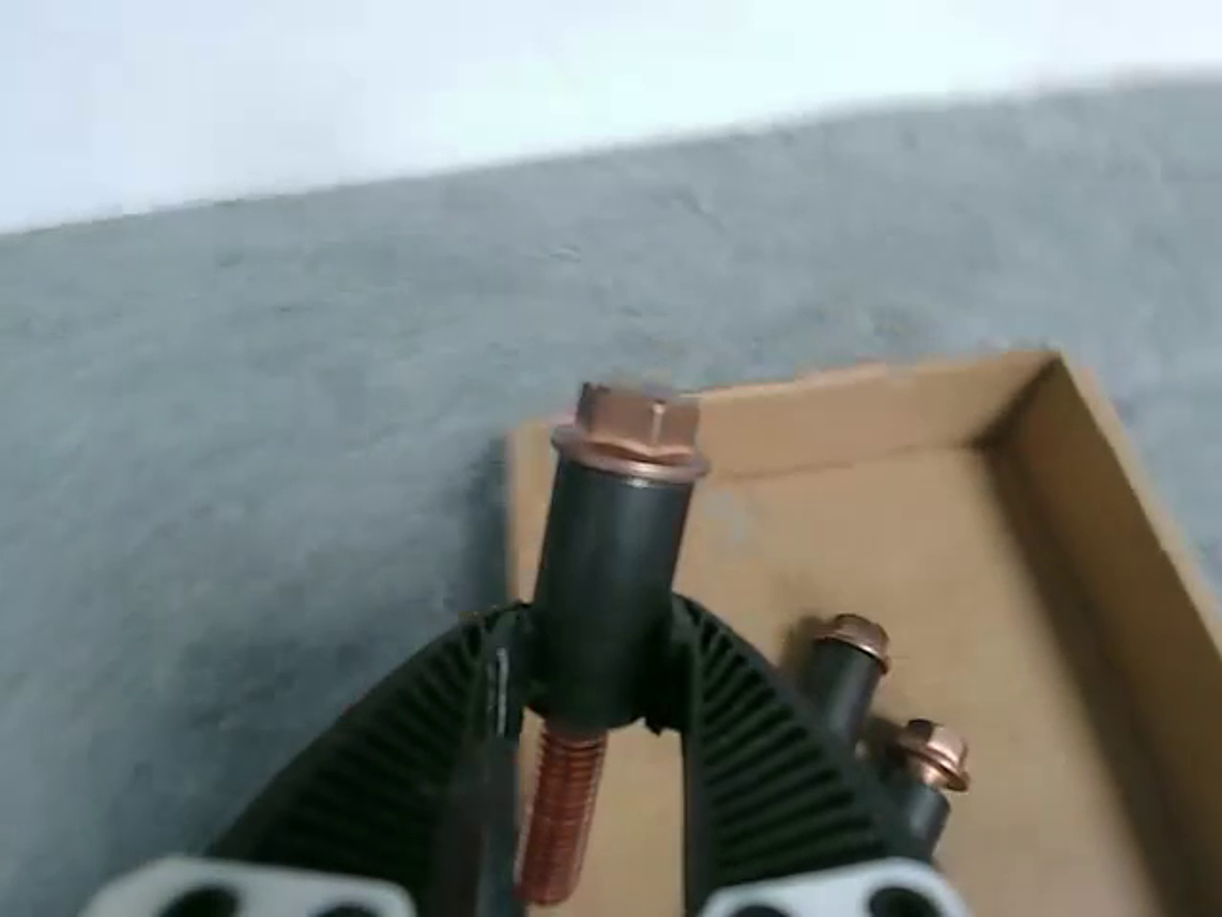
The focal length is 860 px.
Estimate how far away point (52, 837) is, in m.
0.24
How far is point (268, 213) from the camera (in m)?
0.39
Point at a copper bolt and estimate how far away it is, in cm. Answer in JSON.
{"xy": [936, 749], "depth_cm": 20.9}
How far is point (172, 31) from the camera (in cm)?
32.9
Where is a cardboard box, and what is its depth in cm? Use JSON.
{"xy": [965, 505], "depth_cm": 26.8}
